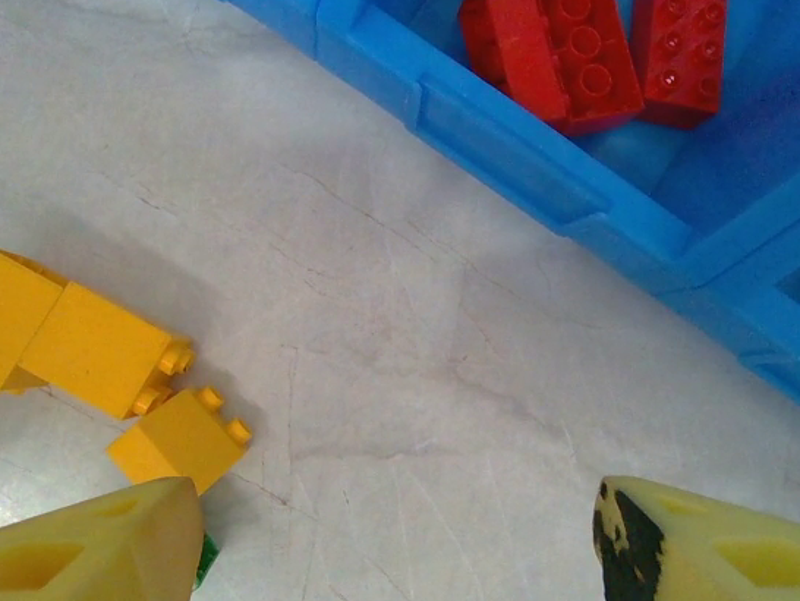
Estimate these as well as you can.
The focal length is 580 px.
1. Would the long red lego at x=680, y=2 be right of centre in a horizontally flipped copy of this image?
1: no 2: yes
1: no
2. Judged from the camera's view, is the sentence 'the long red lego at x=680, y=2 is not on the gripper's right' true or false?
1: false 2: true
1: false
